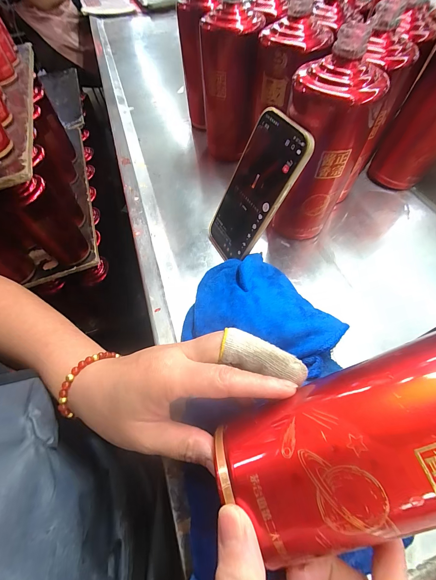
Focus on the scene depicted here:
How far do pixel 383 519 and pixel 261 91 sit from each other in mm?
419

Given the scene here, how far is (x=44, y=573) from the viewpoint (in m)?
0.135

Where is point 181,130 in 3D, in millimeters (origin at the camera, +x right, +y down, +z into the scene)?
(-185, -804, 1308)

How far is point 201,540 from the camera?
0.173m

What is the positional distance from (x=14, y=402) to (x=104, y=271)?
47.7 centimetres

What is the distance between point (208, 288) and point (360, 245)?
21.4 centimetres

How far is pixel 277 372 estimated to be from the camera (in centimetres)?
17.4

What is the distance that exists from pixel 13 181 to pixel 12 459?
15.19 inches

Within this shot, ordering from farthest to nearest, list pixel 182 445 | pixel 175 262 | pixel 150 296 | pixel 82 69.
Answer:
pixel 82 69 > pixel 175 262 > pixel 150 296 > pixel 182 445

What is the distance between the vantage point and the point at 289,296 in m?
0.272

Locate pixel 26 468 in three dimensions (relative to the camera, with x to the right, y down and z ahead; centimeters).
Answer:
(-11.3, 10.6, 15.3)

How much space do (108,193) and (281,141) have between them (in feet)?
3.260

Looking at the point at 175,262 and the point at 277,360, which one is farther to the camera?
the point at 175,262

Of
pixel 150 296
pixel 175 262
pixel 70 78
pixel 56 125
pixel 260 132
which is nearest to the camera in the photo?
pixel 260 132

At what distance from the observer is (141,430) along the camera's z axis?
6.75 inches

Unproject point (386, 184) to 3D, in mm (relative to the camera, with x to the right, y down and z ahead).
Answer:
(255, -160, 392)

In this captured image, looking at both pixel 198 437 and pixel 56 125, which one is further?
pixel 56 125

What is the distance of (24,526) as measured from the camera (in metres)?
0.137

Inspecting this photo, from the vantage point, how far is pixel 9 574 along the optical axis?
123mm

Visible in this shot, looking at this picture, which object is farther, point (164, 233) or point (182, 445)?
point (164, 233)

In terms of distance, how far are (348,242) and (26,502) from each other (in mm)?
386

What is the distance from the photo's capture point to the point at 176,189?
424 millimetres

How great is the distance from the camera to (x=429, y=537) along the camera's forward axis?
194mm
